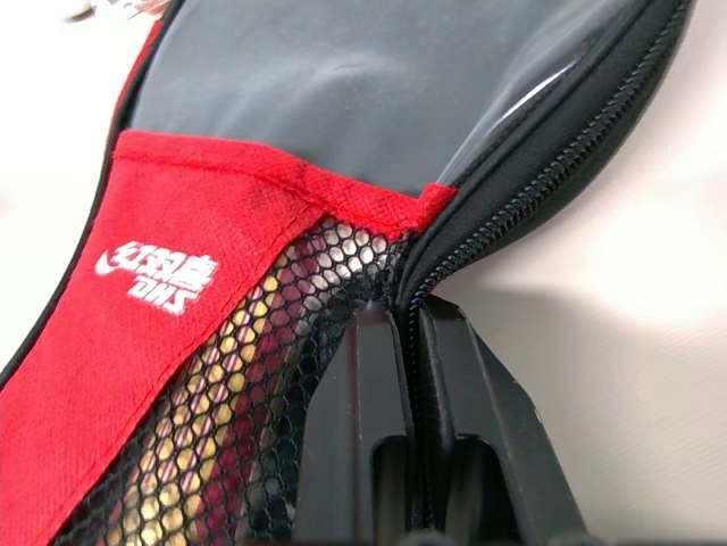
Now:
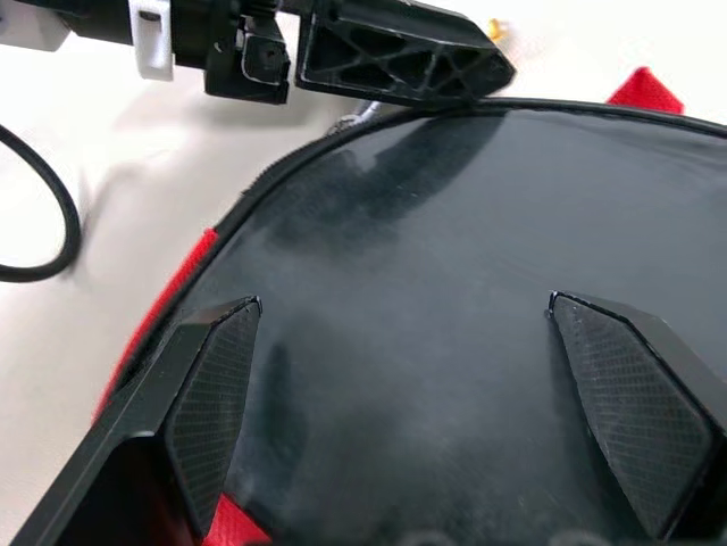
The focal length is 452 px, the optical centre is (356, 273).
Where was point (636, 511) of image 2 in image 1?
on the gripper
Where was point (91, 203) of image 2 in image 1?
out of view
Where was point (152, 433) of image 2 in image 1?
on the gripper
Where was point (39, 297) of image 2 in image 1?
out of view
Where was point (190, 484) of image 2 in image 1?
on the gripper
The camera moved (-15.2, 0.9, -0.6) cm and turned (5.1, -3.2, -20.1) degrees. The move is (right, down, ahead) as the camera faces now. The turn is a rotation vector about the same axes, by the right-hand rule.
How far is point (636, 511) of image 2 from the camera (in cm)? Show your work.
In image 1: it moves with the camera, so can't triangulate
Depth by eye ≈ 7.3 cm
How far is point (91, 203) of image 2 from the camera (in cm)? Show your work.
In image 1: out of view, so can't triangulate
Depth by eye ≈ 18.5 cm
